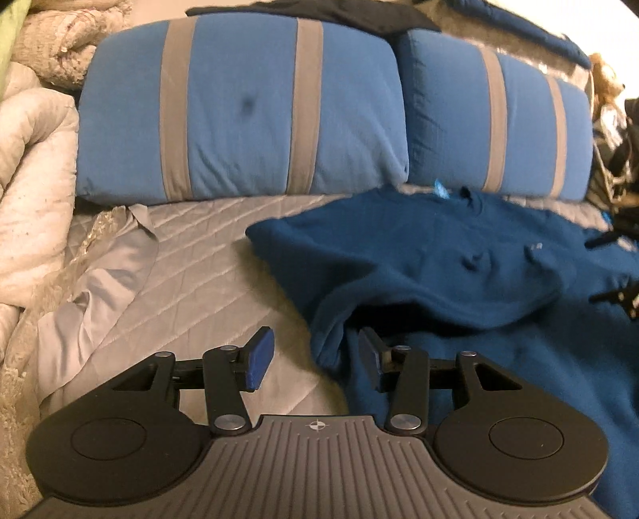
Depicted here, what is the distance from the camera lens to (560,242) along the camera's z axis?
384 millimetres

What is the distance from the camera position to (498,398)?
2.30 inches

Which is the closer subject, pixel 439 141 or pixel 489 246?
pixel 489 246

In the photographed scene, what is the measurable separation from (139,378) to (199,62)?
44.7 cm

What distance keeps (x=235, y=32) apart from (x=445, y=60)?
37.0 cm

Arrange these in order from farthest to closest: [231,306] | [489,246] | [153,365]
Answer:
[489,246] → [231,306] → [153,365]

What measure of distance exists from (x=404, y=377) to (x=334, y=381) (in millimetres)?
152

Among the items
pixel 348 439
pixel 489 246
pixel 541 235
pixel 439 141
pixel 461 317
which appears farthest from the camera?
pixel 439 141

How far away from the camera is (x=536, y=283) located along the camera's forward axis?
288mm

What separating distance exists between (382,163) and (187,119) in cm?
31.7

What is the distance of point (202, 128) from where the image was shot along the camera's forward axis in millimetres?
378

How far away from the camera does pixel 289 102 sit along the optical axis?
1.300 feet

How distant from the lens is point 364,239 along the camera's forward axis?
345 mm

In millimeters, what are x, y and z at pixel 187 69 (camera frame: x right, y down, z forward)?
(-190, -292, 339)

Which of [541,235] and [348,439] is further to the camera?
[541,235]

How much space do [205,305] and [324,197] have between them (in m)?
0.28

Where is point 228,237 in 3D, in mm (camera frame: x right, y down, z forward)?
(-119, -40, 390)

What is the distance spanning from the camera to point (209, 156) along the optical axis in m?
0.40

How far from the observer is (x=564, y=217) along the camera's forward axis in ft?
1.44

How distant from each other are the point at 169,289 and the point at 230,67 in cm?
32.8

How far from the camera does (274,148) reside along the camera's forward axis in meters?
0.42

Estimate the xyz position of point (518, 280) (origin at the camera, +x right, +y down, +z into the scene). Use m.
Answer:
(0.241, 0.016, 0.293)

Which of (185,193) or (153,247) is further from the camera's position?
(185,193)
